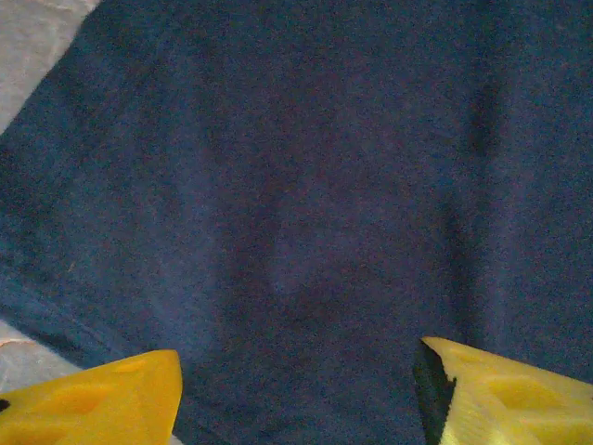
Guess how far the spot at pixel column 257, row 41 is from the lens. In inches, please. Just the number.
4.6
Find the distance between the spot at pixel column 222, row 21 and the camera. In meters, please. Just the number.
0.114
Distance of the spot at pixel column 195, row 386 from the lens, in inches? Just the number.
5.6
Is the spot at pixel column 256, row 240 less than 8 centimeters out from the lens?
no
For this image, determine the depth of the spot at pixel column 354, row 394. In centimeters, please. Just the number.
15.5
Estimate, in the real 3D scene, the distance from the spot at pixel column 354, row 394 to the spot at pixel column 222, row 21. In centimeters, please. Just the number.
15.0
